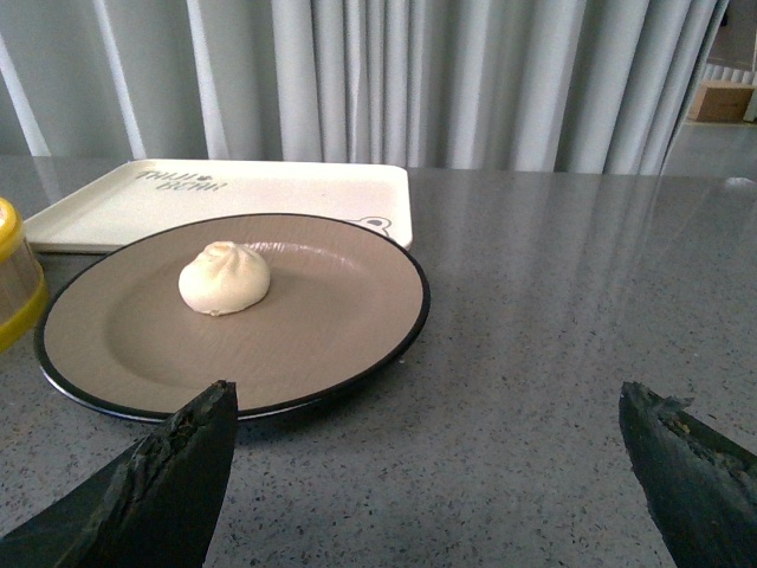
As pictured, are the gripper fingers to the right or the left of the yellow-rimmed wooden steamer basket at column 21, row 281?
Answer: right
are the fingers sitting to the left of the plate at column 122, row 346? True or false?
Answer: false
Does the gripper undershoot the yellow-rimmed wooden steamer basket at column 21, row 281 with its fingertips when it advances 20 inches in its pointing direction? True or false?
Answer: false
